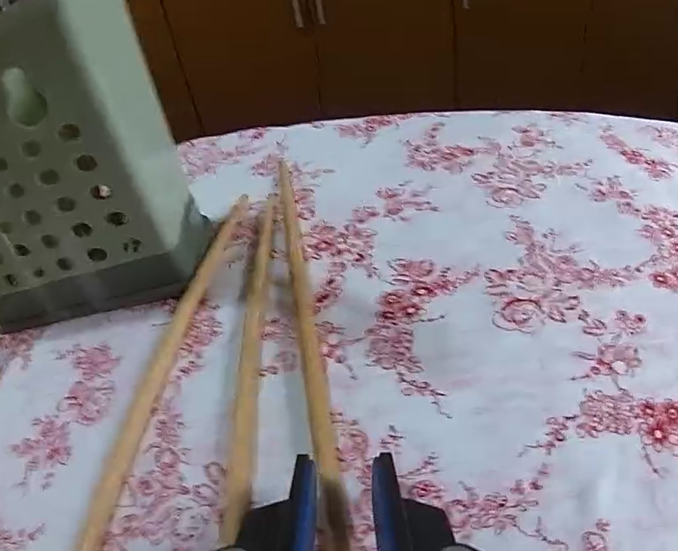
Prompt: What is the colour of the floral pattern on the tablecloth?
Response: The floral pattern is red.

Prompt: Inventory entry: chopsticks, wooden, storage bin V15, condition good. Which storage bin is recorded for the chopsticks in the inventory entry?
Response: Storage bin V15

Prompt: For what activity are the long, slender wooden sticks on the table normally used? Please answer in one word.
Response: Eating

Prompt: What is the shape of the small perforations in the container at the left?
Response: Round

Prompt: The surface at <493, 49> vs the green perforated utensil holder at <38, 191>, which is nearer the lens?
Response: I'd say the green perforated utensil holder at <38, 191>.

